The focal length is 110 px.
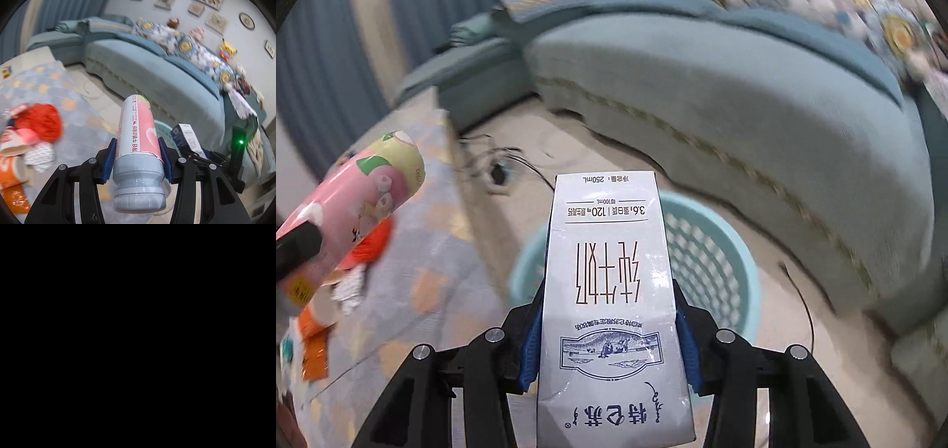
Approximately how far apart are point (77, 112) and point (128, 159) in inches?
9.54

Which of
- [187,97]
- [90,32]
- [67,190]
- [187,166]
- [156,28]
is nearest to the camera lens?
[67,190]

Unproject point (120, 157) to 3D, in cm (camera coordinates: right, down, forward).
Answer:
(-1.6, 4.0, 9.1)

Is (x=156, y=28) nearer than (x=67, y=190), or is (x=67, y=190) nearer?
(x=67, y=190)

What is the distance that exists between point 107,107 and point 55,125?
690 mm

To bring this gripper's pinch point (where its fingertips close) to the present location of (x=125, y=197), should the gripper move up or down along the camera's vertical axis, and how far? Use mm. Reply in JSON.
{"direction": "down", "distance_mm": 27}

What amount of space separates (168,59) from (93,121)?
94.5cm

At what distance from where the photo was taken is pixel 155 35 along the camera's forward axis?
1.000m

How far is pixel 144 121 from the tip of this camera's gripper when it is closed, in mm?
27

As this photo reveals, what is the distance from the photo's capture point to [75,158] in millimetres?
181

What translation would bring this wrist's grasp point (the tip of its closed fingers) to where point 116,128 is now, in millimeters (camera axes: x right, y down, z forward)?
(-158, 68, 627)

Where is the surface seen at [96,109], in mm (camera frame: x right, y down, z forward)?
(-339, -42, 807)

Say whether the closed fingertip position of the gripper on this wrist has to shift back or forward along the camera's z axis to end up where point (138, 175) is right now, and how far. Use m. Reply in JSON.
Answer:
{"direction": "back", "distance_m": 0.057}

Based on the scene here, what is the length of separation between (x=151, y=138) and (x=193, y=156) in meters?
0.127

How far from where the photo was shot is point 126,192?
64 millimetres

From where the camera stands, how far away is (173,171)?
0.070 metres

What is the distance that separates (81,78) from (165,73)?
0.874 meters

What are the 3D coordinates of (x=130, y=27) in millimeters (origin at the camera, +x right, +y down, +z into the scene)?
(-116, -1256, 1156)

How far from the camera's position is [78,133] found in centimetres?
22.3

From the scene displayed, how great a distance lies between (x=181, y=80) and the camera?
69.0 centimetres

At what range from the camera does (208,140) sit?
0.627 m

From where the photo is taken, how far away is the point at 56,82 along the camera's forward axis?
0.301 m

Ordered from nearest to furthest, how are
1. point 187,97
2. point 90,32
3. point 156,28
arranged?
point 187,97
point 90,32
point 156,28

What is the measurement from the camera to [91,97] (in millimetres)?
867

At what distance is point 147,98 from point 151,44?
67.2cm

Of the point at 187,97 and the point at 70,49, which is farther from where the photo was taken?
the point at 70,49
